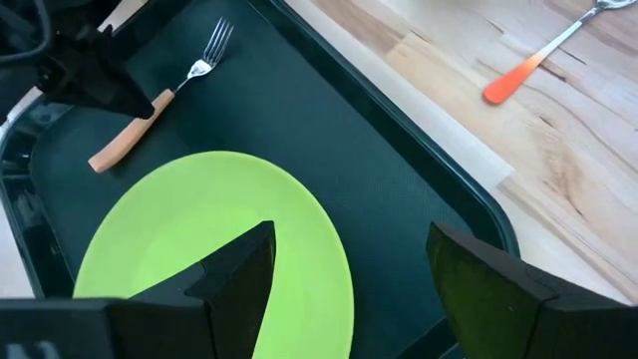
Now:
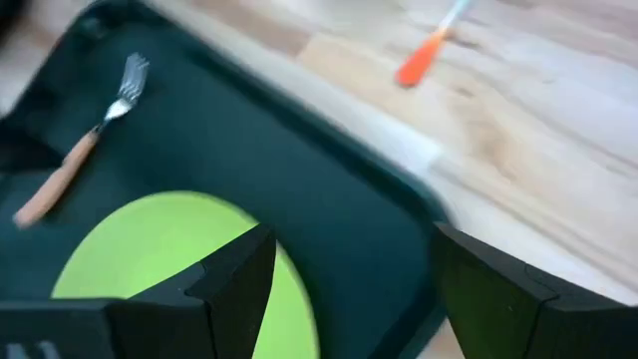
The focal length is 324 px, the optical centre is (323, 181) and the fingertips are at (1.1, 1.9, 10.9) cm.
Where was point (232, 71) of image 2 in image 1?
[314, 40]
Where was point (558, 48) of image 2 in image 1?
out of view
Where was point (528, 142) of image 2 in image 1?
[605, 183]
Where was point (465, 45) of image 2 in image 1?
[555, 76]
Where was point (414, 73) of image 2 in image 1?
[503, 93]
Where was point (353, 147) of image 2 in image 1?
[423, 140]
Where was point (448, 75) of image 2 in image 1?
[534, 101]
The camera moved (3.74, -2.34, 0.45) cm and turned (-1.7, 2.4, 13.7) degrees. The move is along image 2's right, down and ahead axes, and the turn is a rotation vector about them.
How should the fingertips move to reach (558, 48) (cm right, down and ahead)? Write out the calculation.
Same point in image 1: out of view, so can't triangulate
Estimated depth ≈ 23.4 cm
Right of the camera ≈ 17.2 cm
Down from the camera ≈ -9.8 cm
Offset = (right, down, depth) - fingertips = (17.2, -9.8, 23.4) - (1.1, 1.9, 10.9) = (16.1, -11.7, 12.5) cm
Between the fingers? no
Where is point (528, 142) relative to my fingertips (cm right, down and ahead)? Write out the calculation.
Same point in image 1: (605, 183)
Lens distortion: small
Corrected for the turn = (605, 183) rotated by (1.7, -2.4, -13.7) degrees = (575, 110)
Parallax in x = 575 - 528 = 47 px
Pixels from centre = 575 - 323 = 252 px
Depth = (focal length × move right - pixels from centre × move ahead) / parallax = (324 × 3.74 - 252 × 0.45) / 47 = (1211.76 - 113.4) / 47 = 1098.36 / 47 = 23.4 cm
Right of the camera ≈ 15.0 cm
Down from the camera ≈ -2.9 cm
Offset = (right, down, depth) - fingertips = (15.0, -2.9, 23.4) - (1.1, 1.9, 10.9) = (13.9, -4.8, 12.5) cm
Between the fingers? no
